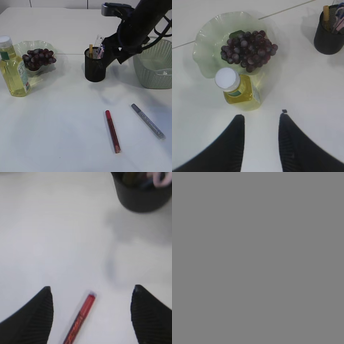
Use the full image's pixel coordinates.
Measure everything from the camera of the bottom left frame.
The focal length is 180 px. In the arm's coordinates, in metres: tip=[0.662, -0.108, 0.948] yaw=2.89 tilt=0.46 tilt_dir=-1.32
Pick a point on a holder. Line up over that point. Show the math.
Holder: at (143, 198)
Spot straight below the gripper: (112, 267)
Gap right in the image ≈ 0.039 m
Gap up in the image ≈ 0.077 m
Image right, in the arm's axes = (cos(yaw), sin(yaw)) = (cos(2.89), sin(2.89)) = (-0.969, 0.249)
Image up, in the arm's axes = (-sin(yaw), cos(yaw)) = (-0.249, -0.969)
Move = gap right * image right + gap up * image up = 0.039 * (-0.969, 0.249) + 0.077 * (-0.249, -0.969) = (-0.057, -0.065) m
Goal = tip + move = (0.662, -0.108) + (-0.057, -0.065) = (0.605, -0.173) m
Length of the move = sqrt((-0.057)^2 + (-0.065)^2) = 0.086 m
Already lined up (within 0.02 m)? 0.086 >= 0.02, so no
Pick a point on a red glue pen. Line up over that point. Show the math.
Red glue pen: at (79, 318)
Spot straight below the gripper: (112, 267)
Gap right in the image ≈ -0.049 m
Gap up in the image ≈ -0.077 m
Image right, in the arm's axes = (cos(yaw), sin(yaw)) = (cos(2.89), sin(2.89)) = (-0.969, 0.249)
Image up, in the arm's axes = (-sin(yaw), cos(yaw)) = (-0.249, -0.969)
Move = gap right * image right + gap up * image up = -0.049 * (-0.969, 0.249) + (-0.077) * (-0.249, -0.969) = (0.067, 0.062) m
Goal = tip + move = (0.662, -0.108) + (0.067, 0.062) = (0.729, -0.046) m
Length of the move = sqrt(0.067^2 + 0.062^2) = 0.091 m
Already lined up (within 0.02 m)? 0.091 >= 0.02, so no
